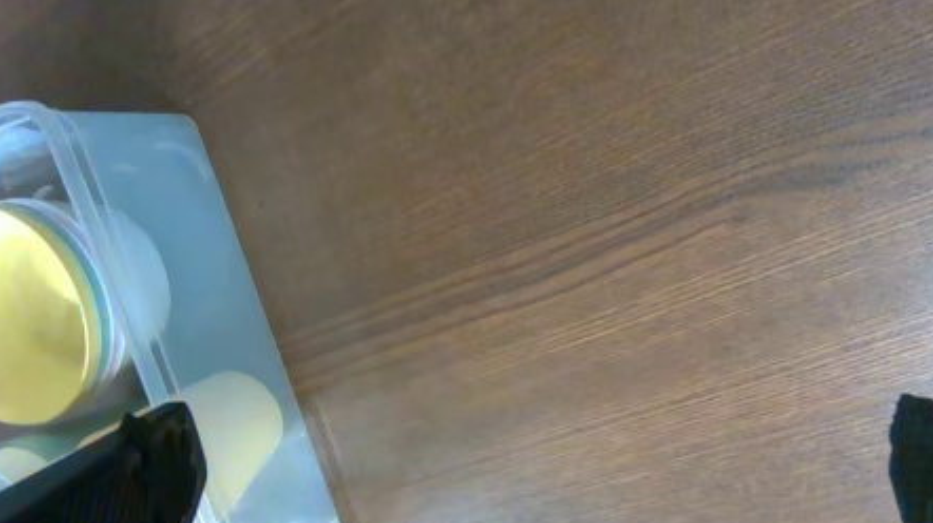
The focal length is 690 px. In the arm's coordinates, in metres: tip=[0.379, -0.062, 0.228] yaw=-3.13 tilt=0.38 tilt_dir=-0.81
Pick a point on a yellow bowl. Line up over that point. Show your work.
Yellow bowl: at (3, 298)
Spot straight below the gripper: (666, 191)
Error right in the picture ~ -0.336 m
Error up in the picture ~ -0.062 m
Picture right, in the arm's axes = (cos(yaw), sin(yaw)) = (cos(-3.13), sin(-3.13)) = (-1.000, -0.012)
Picture up, in the arm's axes = (-sin(yaw), cos(yaw)) = (0.012, -1.000)
Move = error right * picture right + error up * picture up = -0.336 * (-1.000, -0.012) + (-0.062) * (0.012, -1.000) = (0.335, 0.066) m
Target = tip + move = (0.379, -0.062) + (0.335, 0.066) = (0.714, 0.004) m
Length of the move = sqrt(0.335**2 + 0.066**2) = 0.341 m
Lined up to begin with (within 0.02 m)? 0.341 >= 0.02, so no
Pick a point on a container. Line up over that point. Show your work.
Container: at (102, 163)
Spot straight below the gripper: (666, 191)
Error right in the picture ~ -0.246 m
Error up in the picture ~ 0.014 m
Picture right, in the arm's axes = (cos(yaw), sin(yaw)) = (cos(-3.13), sin(-3.13)) = (-1.000, -0.012)
Picture up, in the arm's axes = (-sin(yaw), cos(yaw)) = (0.012, -1.000)
Move = error right * picture right + error up * picture up = -0.246 * (-1.000, -0.012) + 0.014 * (0.012, -1.000) = (0.246, -0.011) m
Target = tip + move = (0.379, -0.062) + (0.246, -0.011) = (0.625, -0.073) m
Length of the move = sqrt(0.246**2 + (-0.011)**2) = 0.246 m
Lined up to begin with (within 0.02 m)? 0.246 >= 0.02, so no
